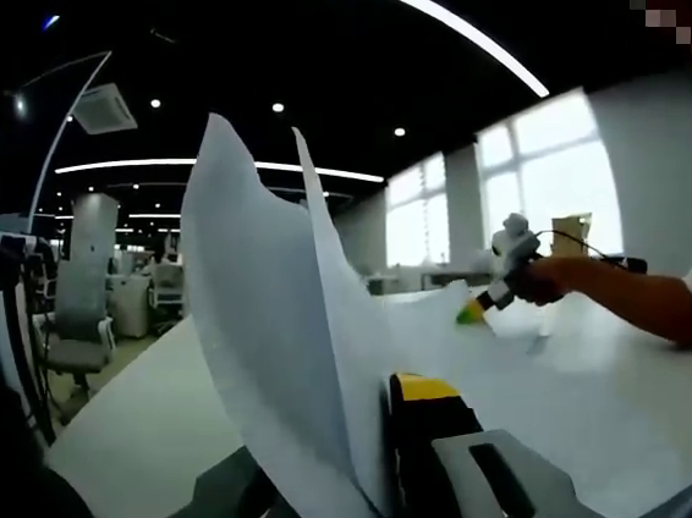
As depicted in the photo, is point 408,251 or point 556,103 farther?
point 408,251

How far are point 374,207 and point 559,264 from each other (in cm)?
544.5

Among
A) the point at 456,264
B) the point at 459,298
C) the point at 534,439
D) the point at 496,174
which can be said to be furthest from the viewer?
the point at 456,264

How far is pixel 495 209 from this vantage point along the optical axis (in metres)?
2.74

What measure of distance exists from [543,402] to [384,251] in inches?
200.68

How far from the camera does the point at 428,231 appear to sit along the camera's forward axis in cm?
398.3

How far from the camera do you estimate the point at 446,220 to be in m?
3.58

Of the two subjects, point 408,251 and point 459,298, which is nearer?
point 459,298

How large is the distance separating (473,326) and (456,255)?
3.25 metres

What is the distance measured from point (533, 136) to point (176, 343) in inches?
131.90

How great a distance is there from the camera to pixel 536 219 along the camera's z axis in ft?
7.23

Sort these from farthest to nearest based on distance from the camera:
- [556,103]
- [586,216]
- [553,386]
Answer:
[556,103], [586,216], [553,386]

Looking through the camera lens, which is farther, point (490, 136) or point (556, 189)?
point (490, 136)

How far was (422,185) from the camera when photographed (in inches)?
161.40

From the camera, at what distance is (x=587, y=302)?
1.682 ft

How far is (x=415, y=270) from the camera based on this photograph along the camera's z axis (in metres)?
3.98

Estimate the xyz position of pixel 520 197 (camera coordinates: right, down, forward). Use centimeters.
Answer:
(196.9, -70.7, 239.2)

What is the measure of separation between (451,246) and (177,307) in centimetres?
391.0

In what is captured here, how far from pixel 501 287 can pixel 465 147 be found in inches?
138.70

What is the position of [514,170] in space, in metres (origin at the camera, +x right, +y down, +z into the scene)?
(1.953, -1.052, 2.434)

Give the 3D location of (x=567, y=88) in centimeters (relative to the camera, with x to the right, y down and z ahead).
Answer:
(233.9, -188.4, 151.9)

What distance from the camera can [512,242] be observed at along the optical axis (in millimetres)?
341

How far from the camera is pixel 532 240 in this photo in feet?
1.07
